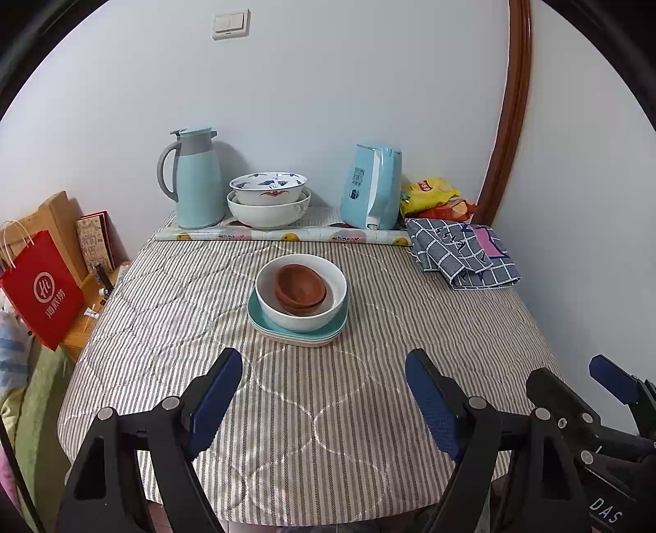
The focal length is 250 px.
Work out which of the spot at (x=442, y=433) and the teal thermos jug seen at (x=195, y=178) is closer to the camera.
The spot at (x=442, y=433)
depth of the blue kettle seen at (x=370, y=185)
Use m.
0.518 m
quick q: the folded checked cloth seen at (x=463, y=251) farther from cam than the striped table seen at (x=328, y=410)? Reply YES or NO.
YES
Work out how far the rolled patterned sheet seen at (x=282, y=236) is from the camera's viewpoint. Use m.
0.524 m
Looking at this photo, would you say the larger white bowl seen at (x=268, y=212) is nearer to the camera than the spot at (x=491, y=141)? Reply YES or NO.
YES
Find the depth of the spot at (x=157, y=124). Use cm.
46.9 cm
